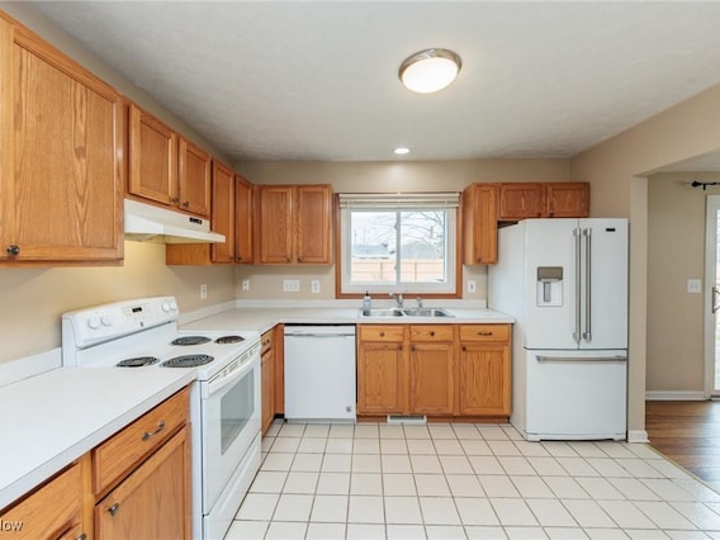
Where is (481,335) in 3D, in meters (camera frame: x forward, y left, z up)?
(2.90, -1.01, -0.55)

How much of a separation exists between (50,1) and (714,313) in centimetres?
538

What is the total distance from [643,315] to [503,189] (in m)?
1.48

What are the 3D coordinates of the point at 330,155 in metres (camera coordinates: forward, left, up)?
(3.32, 0.29, 1.10)

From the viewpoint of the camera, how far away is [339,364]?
2924 millimetres

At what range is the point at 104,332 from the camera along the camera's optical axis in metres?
1.66

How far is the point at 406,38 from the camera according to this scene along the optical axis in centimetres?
160

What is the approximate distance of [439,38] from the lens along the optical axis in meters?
1.61

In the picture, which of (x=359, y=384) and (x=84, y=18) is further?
(x=359, y=384)

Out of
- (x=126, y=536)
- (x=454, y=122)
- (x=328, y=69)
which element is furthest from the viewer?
(x=454, y=122)

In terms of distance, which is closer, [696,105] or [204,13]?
[204,13]

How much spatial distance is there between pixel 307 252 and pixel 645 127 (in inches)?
112

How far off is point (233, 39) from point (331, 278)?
2299 millimetres

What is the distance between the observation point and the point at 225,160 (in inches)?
132

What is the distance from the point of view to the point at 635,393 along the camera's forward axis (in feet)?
8.76

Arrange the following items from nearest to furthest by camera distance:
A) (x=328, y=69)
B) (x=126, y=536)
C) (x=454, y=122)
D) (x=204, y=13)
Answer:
(x=126, y=536) → (x=204, y=13) → (x=328, y=69) → (x=454, y=122)

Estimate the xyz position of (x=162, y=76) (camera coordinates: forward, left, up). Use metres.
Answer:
(1.92, 1.10, 1.08)

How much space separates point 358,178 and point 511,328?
203cm

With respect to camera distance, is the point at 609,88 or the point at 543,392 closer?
the point at 609,88

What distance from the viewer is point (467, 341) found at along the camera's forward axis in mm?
2907

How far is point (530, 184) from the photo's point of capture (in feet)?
10.5

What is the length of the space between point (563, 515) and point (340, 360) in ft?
5.69

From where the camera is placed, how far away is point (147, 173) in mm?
1714
